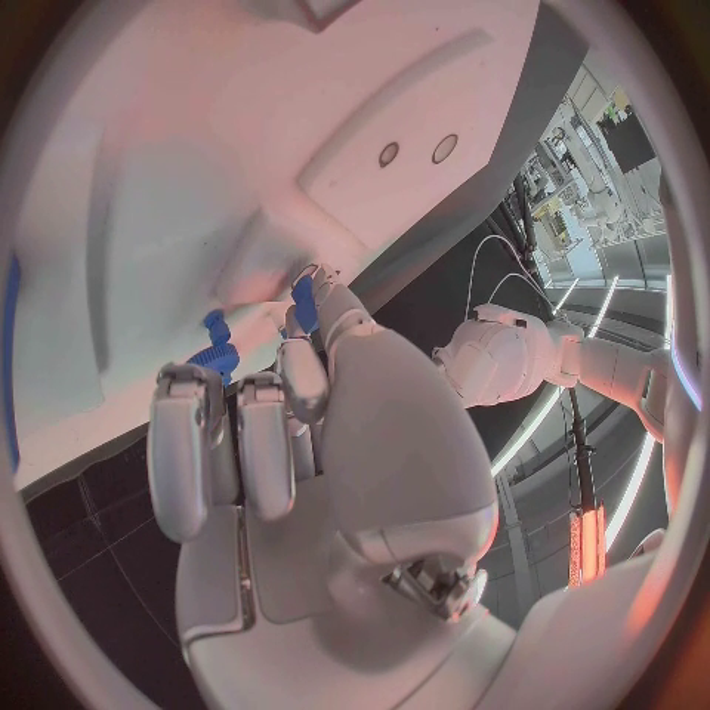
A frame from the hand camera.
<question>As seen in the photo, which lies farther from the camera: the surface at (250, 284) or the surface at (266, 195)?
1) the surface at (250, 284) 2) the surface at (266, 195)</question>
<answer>1) the surface at (250, 284)</answer>
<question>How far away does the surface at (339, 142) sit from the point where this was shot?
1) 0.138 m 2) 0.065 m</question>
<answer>2) 0.065 m</answer>
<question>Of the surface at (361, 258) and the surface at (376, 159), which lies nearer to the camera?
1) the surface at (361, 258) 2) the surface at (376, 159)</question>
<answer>2) the surface at (376, 159)</answer>
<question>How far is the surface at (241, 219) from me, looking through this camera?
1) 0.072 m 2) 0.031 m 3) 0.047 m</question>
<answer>1) 0.072 m</answer>
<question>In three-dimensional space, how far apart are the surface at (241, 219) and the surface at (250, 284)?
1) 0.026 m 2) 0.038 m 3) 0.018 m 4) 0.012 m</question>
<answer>2) 0.038 m</answer>
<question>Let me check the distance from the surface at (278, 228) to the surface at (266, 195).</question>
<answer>0.018 m</answer>
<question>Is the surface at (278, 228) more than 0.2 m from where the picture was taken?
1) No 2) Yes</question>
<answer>1) No</answer>
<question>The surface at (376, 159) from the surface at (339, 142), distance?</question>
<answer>0.024 m</answer>
